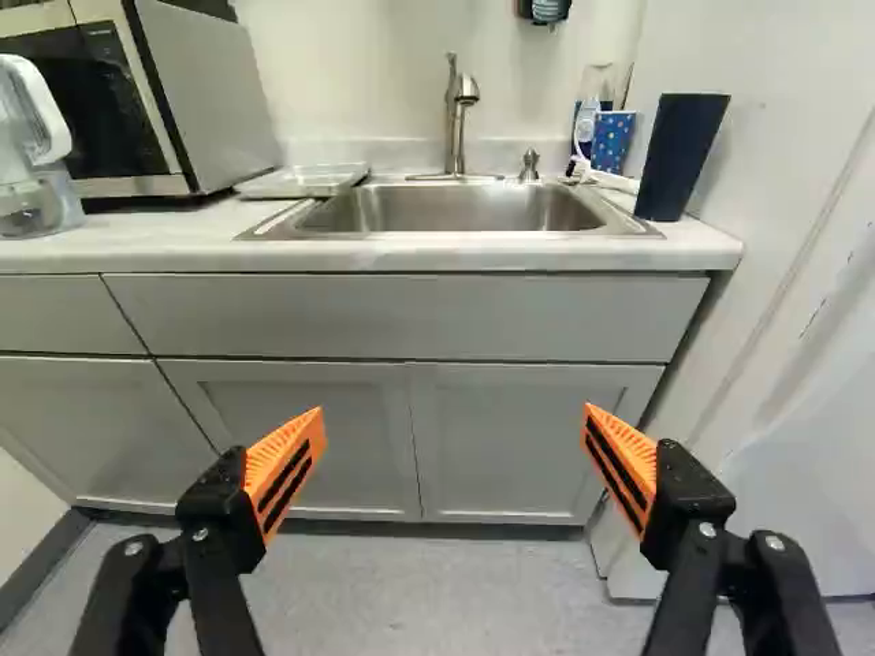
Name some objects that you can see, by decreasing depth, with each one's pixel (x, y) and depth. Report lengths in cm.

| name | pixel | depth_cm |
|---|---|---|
| stainless steel sink | [372, 209] | 84.9 |
| metal faucet | [529, 172] | 83.6 |
| clear plastic tray | [317, 181] | 76.8 |
| gray cabinet | [367, 470] | 75.9 |
| white dish brush | [583, 172] | 75.1 |
| blue polka dot cup | [611, 142] | 74.2 |
| gray cabinet | [495, 443] | 68.9 |
| metal faucet | [462, 90] | 59.3 |
| microwave oven | [155, 97] | 51.7 |
| gray cabinet | [610, 317] | 50.6 |

